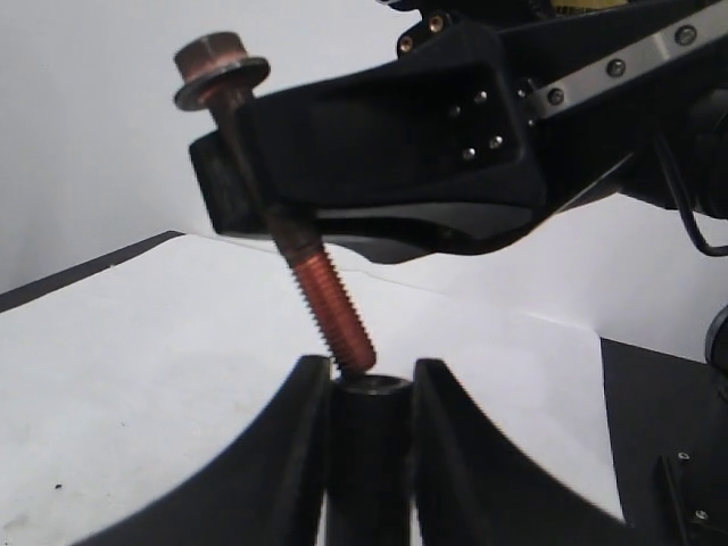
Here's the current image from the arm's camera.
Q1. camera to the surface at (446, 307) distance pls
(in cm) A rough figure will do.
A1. Looks like 70cm.

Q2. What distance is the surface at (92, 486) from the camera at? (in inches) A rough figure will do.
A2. The depth is 15in.

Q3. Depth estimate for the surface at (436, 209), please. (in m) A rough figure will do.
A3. 0.13m.

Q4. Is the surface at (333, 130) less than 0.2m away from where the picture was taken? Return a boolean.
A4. True

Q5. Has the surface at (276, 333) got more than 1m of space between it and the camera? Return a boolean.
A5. False

